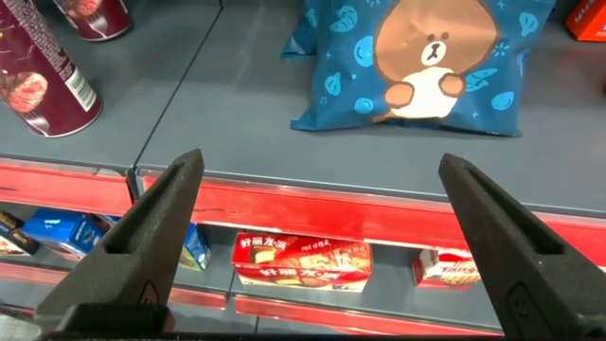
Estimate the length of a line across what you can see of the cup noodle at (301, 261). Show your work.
Actual size: about 23.7 cm
Opposite edges: (233, 257), (372, 267)
Apparent size = sqrt((372 - 233)^2 + (267 - 257)^2) = 139 px
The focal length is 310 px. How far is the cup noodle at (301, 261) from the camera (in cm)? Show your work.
Depth = focal length * actual size / apparent size = 310 * 23.7 / 139 = 52.9 cm
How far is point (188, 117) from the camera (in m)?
0.305
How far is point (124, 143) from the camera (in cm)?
28.8
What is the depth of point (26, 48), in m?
0.235
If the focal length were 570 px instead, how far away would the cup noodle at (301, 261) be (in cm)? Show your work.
Depth = focal length * actual size / apparent size = 570 * 23.7 / 139 = 97.2 cm
